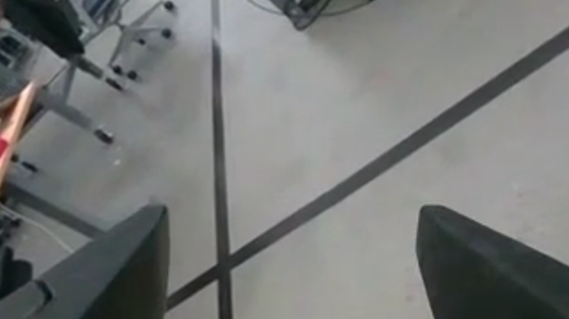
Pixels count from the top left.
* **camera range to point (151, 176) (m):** 2.99
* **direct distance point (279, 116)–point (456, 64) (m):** 0.82
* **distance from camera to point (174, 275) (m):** 2.39
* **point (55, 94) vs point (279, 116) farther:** point (55, 94)
